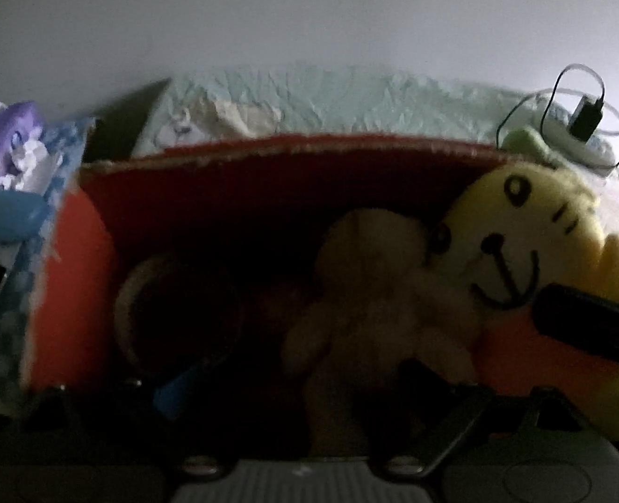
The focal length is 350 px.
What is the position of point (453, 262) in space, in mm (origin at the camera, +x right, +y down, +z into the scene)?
(77, 5, 177)

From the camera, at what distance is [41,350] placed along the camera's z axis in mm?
104

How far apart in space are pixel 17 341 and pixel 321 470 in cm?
32.5

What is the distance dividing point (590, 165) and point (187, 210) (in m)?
0.607

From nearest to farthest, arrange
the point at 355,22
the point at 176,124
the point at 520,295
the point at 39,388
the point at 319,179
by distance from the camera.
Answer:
the point at 39,388
the point at 520,295
the point at 319,179
the point at 176,124
the point at 355,22

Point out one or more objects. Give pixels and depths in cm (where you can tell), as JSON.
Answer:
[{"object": "brown teddy bear", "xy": [364, 295], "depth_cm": 18.0}, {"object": "yellow tiger plush", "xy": [528, 230], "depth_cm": 15.0}, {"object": "tape roll", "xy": [130, 305], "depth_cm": 18.9}, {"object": "purple tissue pack", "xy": [9, 136]}, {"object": "red cardboard box", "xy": [247, 188], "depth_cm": 17.6}]

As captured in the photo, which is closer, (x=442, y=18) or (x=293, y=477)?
(x=293, y=477)

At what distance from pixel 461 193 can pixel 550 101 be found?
0.489 m

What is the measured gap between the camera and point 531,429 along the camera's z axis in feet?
0.206

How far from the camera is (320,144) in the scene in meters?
0.167

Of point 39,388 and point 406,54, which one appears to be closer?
point 39,388

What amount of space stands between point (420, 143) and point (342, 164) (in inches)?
1.79

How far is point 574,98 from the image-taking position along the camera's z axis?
520mm

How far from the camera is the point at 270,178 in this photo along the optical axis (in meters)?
0.174

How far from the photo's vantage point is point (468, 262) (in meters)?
0.170

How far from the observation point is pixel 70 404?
6.8 cm

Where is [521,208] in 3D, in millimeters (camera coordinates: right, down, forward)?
(108, -24, 154)

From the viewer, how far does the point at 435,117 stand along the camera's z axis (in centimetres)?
44.1
